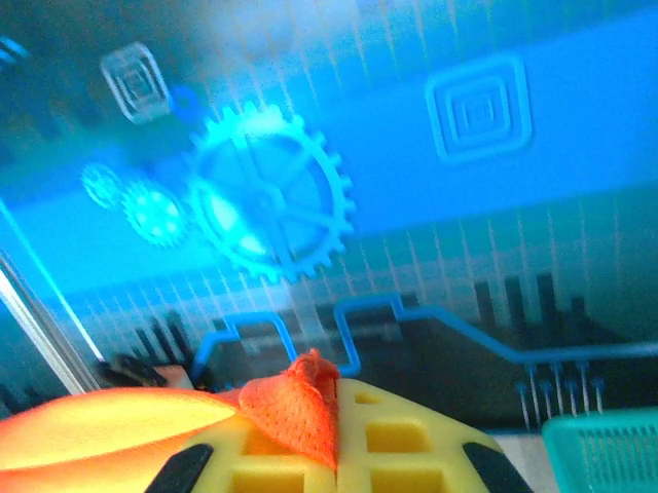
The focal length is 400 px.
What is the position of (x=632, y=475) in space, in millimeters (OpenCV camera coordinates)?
(415, 309, 548)

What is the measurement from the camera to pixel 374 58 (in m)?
0.50

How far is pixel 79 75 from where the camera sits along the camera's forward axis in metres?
0.61

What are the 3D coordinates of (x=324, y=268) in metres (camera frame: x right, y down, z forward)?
(-0.010, 0.029, 0.652)

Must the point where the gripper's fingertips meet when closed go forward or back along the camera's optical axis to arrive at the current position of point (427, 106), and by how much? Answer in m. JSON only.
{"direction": "forward", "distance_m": 0.413}

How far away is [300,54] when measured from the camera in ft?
1.69

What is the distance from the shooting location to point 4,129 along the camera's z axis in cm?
68.7

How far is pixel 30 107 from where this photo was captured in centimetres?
65.5

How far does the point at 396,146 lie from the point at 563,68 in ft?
0.68

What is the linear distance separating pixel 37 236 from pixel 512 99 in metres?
0.86

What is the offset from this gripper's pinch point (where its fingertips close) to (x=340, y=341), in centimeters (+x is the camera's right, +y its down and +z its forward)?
(1.7, 12.5, 61.6)

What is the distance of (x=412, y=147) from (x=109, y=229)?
1.830ft

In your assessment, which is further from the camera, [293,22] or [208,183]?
[208,183]

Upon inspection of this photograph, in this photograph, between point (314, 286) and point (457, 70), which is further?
point (314, 286)

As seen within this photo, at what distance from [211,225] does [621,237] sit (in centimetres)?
59.6

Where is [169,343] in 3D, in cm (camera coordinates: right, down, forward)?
(-33.2, 19.1, 82.3)

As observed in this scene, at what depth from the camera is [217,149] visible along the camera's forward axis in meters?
0.61

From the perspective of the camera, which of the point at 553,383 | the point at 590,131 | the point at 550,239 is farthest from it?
the point at 553,383

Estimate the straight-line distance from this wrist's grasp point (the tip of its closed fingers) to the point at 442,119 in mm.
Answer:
482

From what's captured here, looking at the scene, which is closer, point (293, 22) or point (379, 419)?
point (379, 419)

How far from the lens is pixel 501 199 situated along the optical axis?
534mm

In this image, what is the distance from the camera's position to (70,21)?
57.3 centimetres

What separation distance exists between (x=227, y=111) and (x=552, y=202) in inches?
18.11

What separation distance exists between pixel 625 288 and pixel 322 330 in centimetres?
45.6

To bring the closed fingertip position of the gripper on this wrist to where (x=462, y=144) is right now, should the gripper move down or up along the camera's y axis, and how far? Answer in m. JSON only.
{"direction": "up", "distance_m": 0.171}

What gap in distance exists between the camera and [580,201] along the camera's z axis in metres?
0.51

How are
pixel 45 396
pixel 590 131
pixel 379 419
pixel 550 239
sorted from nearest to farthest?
pixel 379 419
pixel 590 131
pixel 550 239
pixel 45 396
